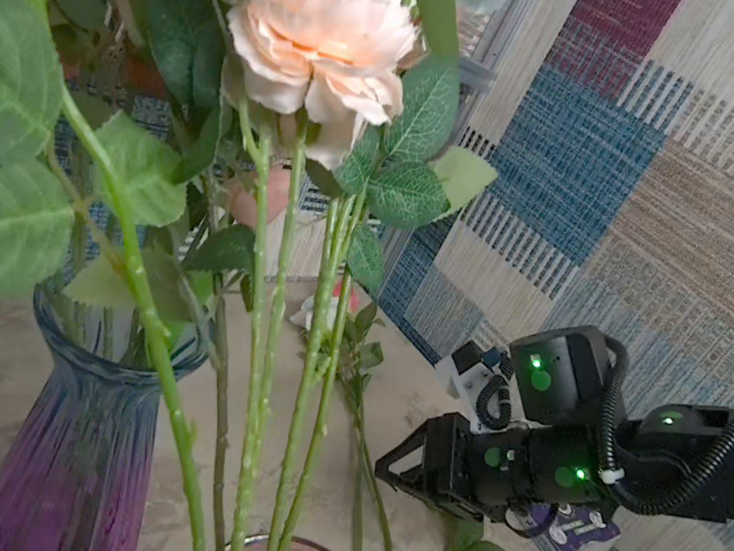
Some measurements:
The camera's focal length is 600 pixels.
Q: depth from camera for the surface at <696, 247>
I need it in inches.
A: 28.7 in
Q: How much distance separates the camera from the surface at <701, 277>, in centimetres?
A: 72.4 cm
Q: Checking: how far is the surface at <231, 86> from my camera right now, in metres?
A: 0.206 m
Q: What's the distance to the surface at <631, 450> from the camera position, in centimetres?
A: 41.2 cm
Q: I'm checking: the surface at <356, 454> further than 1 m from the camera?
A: No
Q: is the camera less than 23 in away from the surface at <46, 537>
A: Yes
